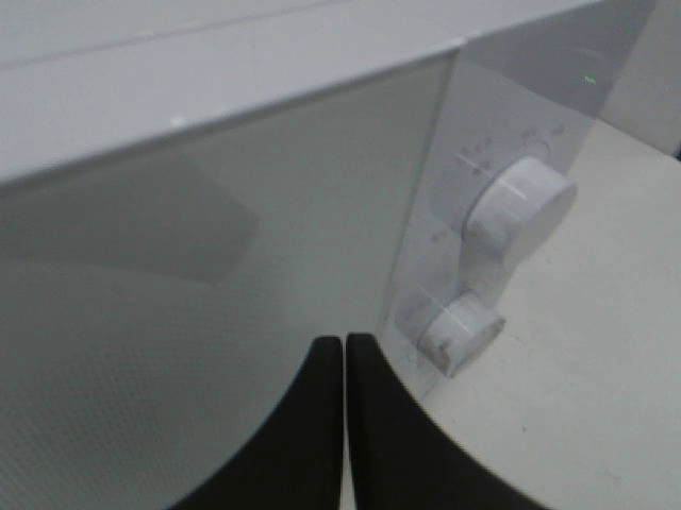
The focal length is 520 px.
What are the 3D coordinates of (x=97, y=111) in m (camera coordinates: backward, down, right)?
(-0.085, -0.019, -0.039)

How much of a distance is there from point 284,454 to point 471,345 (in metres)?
0.165

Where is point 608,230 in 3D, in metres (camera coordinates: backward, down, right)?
(-0.463, -0.002, 0.236)

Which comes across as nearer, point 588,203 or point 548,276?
point 548,276

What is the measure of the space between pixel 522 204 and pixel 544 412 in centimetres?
21.6

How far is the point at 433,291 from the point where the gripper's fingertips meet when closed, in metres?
0.088

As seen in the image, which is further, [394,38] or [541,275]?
[541,275]

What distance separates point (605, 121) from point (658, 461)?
0.396m

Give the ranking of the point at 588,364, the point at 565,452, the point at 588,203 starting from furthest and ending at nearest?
the point at 588,203 > the point at 588,364 > the point at 565,452

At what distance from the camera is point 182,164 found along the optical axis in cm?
8.6

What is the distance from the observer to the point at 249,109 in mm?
90

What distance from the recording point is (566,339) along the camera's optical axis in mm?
374

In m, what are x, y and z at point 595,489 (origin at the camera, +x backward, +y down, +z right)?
(-0.300, 0.146, 0.145)

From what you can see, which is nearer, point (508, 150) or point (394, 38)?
point (394, 38)

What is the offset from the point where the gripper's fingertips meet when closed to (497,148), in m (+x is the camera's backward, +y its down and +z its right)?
(-0.041, -0.057, 0.049)

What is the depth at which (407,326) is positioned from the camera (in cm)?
20.3

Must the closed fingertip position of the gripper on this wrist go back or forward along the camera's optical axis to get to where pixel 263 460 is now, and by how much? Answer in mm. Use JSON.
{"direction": "back", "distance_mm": 49}

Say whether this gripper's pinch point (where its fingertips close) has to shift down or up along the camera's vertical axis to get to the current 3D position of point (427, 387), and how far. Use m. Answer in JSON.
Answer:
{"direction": "down", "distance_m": 0.058}

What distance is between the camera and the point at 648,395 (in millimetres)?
347

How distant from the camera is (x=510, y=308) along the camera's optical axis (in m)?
0.389

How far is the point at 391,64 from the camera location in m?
0.107

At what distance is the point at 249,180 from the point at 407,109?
42mm

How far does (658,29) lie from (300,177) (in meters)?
0.553

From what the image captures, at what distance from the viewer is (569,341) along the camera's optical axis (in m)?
0.372

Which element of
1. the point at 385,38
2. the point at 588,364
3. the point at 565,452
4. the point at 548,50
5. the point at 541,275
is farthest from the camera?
the point at 541,275

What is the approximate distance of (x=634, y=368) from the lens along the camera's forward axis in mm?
362

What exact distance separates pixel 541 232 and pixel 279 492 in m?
0.146
